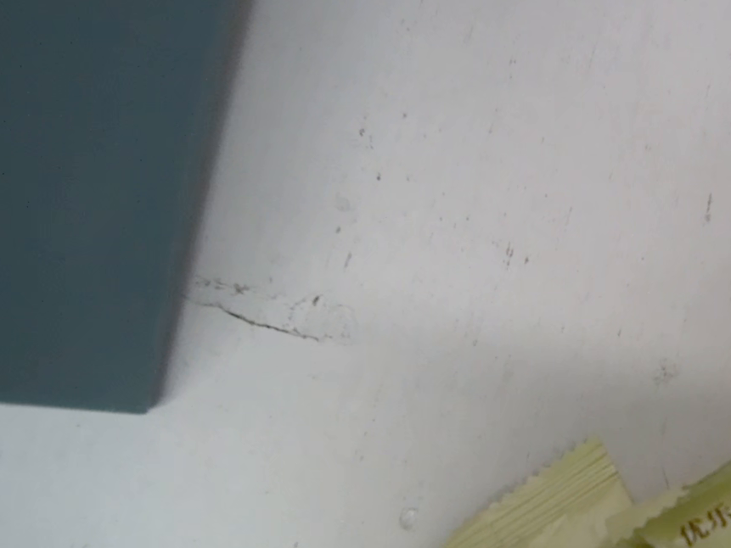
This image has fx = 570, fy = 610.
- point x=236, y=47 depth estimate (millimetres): 165
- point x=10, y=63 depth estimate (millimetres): 107
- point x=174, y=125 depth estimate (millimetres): 137
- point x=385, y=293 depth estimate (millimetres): 136
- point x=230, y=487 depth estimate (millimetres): 133
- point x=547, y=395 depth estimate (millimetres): 118
